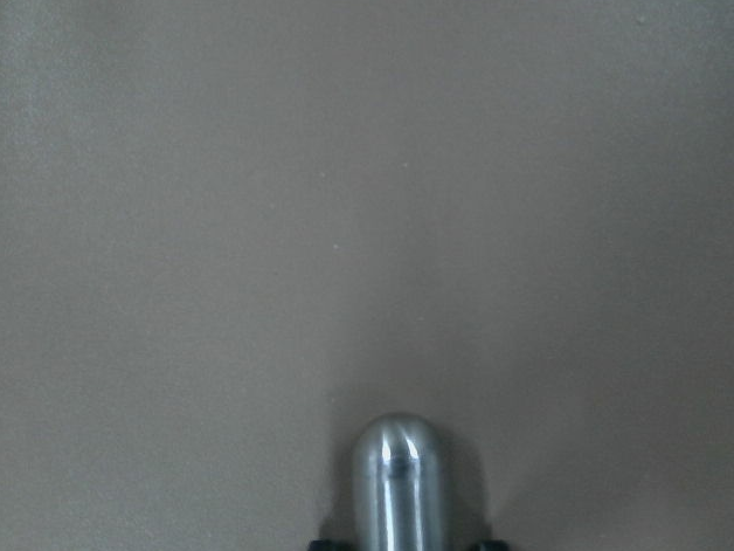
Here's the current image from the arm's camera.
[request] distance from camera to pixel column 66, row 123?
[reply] 6.3 in
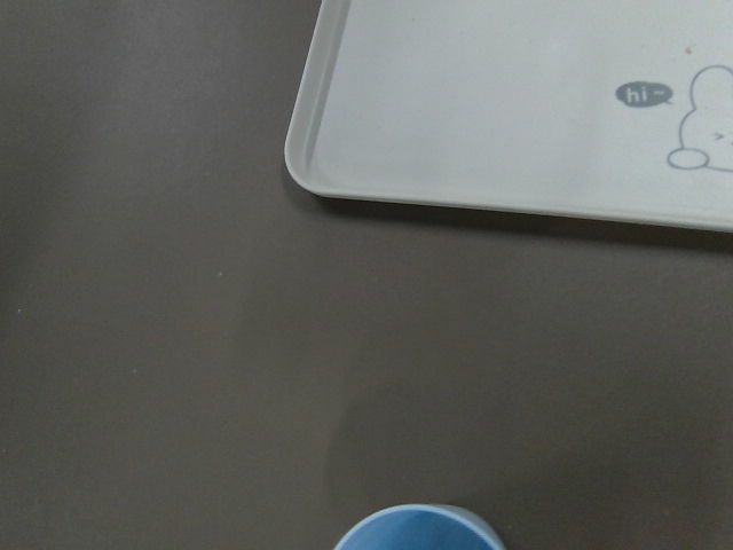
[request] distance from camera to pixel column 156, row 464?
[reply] 12.2 in
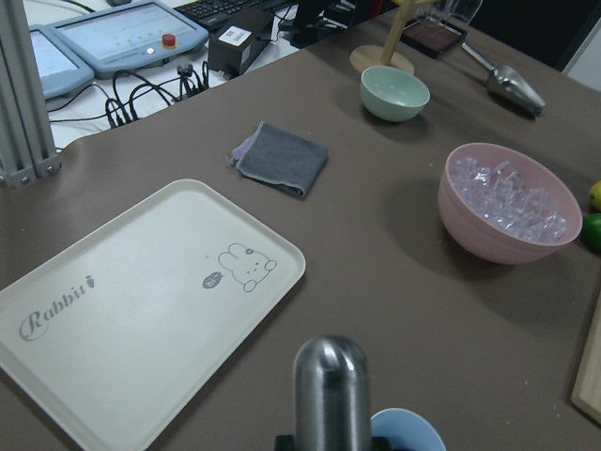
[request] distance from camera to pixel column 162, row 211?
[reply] 22.4 in
